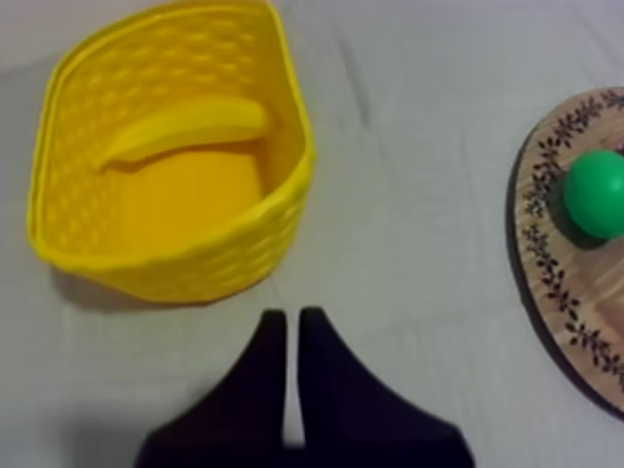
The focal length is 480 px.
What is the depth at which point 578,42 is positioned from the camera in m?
0.448

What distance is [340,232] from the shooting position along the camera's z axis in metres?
0.382

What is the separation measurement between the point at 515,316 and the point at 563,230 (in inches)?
3.23

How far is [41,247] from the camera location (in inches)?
10.51

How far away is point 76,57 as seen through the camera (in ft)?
1.141

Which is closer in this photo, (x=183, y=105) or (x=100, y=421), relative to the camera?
(x=100, y=421)

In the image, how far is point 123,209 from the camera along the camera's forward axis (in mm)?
402

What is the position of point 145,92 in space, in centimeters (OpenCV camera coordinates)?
(-15.4, -13.2, 41.7)

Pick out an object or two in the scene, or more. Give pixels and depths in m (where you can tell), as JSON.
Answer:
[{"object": "banana", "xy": [194, 126], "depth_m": 0.415}, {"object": "yellow basket", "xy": [91, 255]}]

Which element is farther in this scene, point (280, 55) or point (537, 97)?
point (537, 97)

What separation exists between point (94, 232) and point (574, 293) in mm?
375

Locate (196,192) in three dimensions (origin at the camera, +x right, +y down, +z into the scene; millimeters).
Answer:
(-100, -36, 409)

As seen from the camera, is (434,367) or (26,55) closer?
(434,367)

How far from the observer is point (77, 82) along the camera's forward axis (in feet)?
1.179

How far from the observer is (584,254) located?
341 millimetres

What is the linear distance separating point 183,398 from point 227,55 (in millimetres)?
289

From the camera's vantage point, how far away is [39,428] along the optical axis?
12.98 inches

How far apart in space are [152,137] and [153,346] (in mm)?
187
